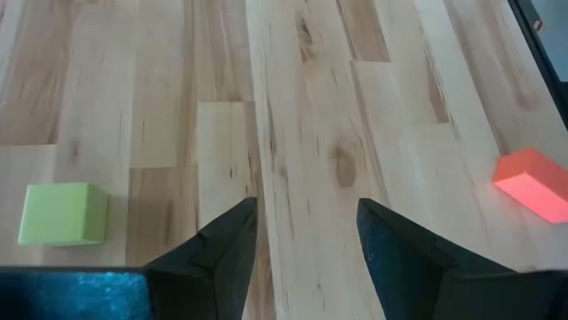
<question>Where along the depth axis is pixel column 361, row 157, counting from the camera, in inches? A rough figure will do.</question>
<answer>9 inches.</answer>
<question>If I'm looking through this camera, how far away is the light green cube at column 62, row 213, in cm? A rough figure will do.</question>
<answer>15 centimeters.</answer>
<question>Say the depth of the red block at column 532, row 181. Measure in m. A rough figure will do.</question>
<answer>0.22 meters.</answer>
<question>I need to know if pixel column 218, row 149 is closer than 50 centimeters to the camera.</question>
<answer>Yes.</answer>
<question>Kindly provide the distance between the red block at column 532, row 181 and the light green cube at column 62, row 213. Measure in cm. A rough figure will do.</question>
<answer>31 centimeters.</answer>
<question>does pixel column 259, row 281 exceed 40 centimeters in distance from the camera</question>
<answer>No.</answer>
